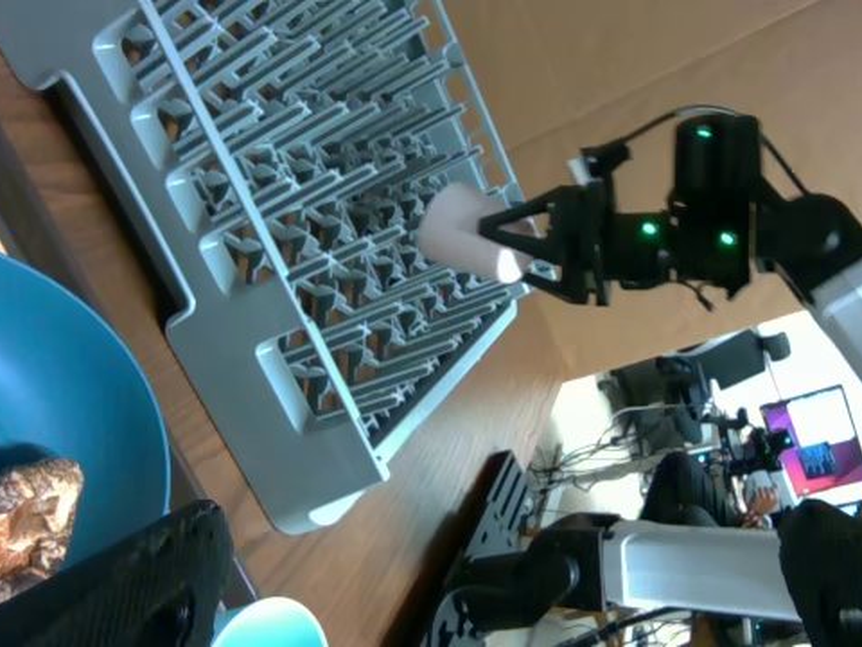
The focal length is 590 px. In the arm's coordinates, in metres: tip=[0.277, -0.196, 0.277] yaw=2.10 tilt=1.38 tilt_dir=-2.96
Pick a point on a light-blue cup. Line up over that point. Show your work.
Light-blue cup: pixel (272, 622)
Going straight down, the gripper lands: left of the image
Offset right in the image ≈ 0.138 m
Offset up in the image ≈ 0.042 m
Image right, in the arm's axes = (cos(yaw), sin(yaw)) = (cos(2.10), sin(2.10)) = (-0.505, 0.863)
Image up, in the arm's axes = (-sin(yaw), cos(yaw)) = (-0.863, -0.505)
Move = offset right × image right + offset up × image up = 0.138 × (-0.505, 0.863) + 0.042 × (-0.863, -0.505) = (-0.106, 0.098) m
New position = tip + move = (0.277, -0.196) + (-0.106, 0.098) = (0.171, -0.098) m
Distance to move = √((-0.106)² + 0.098²) = 0.144 m
Lined up before moving (within 0.02 m)? 0.144 ≥ 0.02, so no
